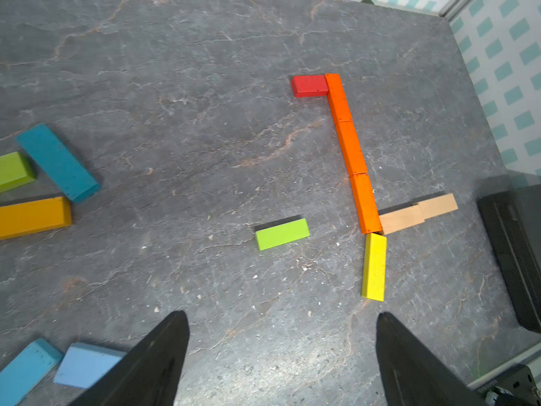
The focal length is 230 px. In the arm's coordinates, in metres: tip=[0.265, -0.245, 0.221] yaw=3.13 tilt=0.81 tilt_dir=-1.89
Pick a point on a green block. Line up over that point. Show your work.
Green block: pixel (284, 233)
Going straight down, the gripper lands at: (229, 289)
Error right in the image ≈ 0.069 m
Error up in the image ≈ 0.067 m
Image right, in the arm's axes = (cos(yaw), sin(yaw)) = (cos(3.13), sin(3.13)) = (-1.000, 0.012)
Image up, in the arm's axes = (-sin(yaw), cos(yaw)) = (-0.012, -1.000)
Move = error right · image right + error up · image up = 0.069 · (-1.000, 0.012) + 0.067 · (-0.012, -1.000) = (-0.070, -0.066) m
New position = tip + move = (0.265, -0.245) + (-0.070, -0.066) = (0.195, -0.311) m
Distance to move = √((-0.070)² + (-0.066)²) = 0.096 m
Lined up already (within 0.02 m)? 0.096 ≥ 0.02, so no
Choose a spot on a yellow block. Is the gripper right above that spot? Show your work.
Yellow block: pixel (377, 241)
Going straight down, the gripper lands at: (229, 289)
Error right in the image ≈ 0.218 m
Error up in the image ≈ 0.061 m
Image right, in the arm's axes = (cos(yaw), sin(yaw)) = (cos(3.13), sin(3.13)) = (-1.000, 0.012)
Image up, in the arm's axes = (-sin(yaw), cos(yaw)) = (-0.012, -1.000)
Move = error right · image right + error up · image up = 0.218 · (-1.000, 0.012) + 0.061 · (-0.012, -1.000) = (-0.219, -0.058) m
New position = tip + move = (0.265, -0.245) + (-0.219, -0.058) = (0.046, -0.303) m
Distance to move = √((-0.219)² + (-0.058)²) = 0.227 m
Lined up (within 0.02 m)? 0.227 ≥ 0.02, so no
